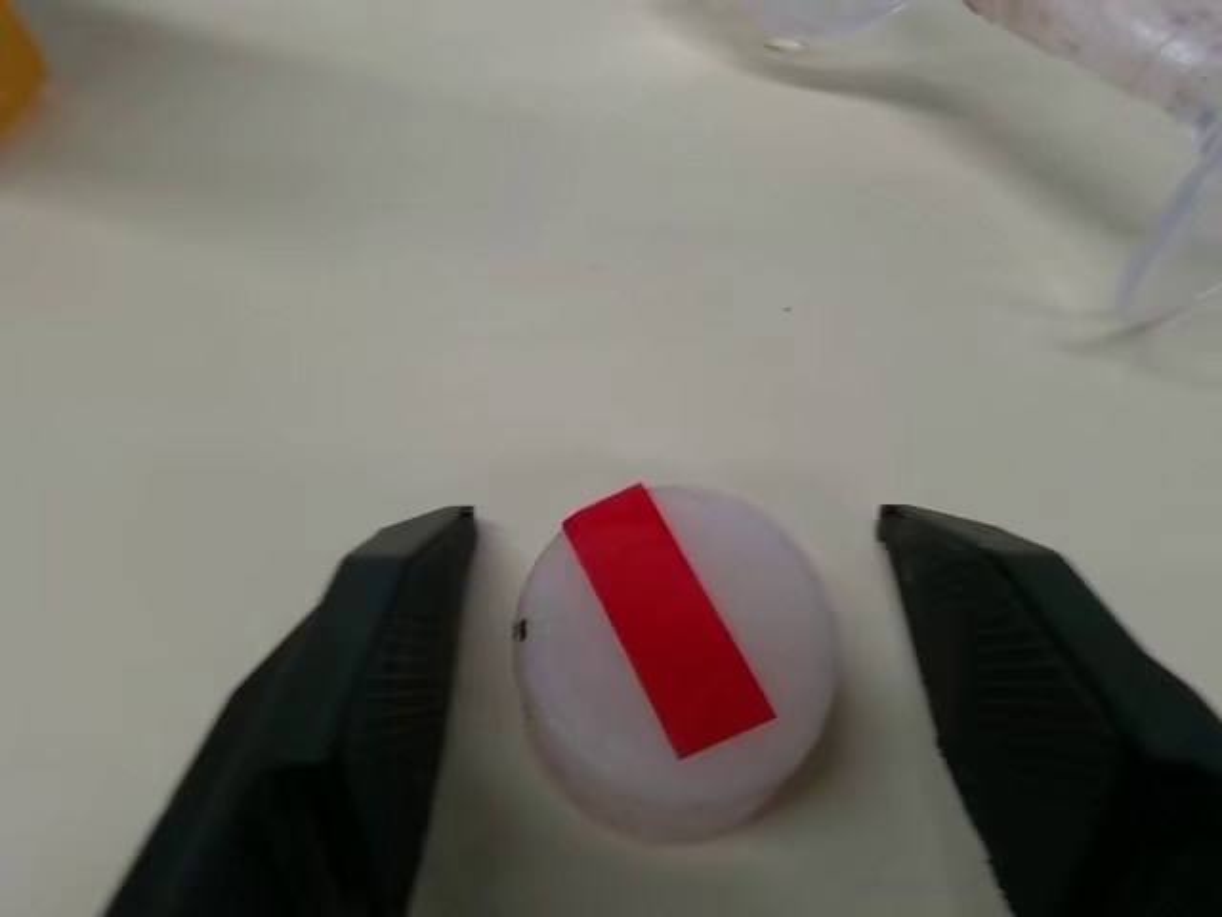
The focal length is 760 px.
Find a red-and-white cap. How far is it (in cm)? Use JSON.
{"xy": [676, 660], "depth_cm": 8.2}
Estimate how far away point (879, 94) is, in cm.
17.0
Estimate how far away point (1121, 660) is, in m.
0.06
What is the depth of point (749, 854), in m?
0.09
